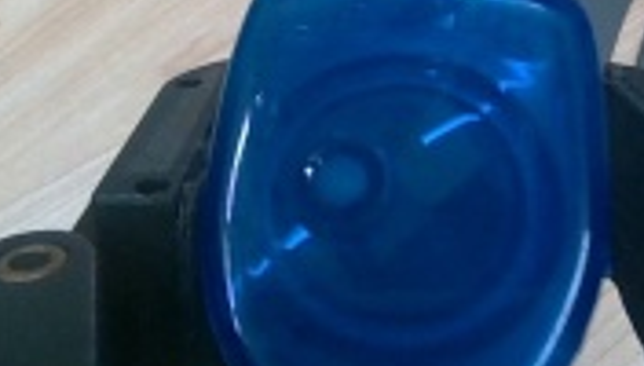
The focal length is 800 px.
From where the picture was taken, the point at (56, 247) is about 3 in away.
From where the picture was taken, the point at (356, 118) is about 4 in away.
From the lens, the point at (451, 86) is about 3 in away.
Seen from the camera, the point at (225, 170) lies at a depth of 4 in.
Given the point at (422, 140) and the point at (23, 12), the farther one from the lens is the point at (23, 12).
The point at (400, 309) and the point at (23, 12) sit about 9 in from each other.
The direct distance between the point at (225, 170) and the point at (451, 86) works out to 1 in.
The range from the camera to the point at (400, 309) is 3 in.
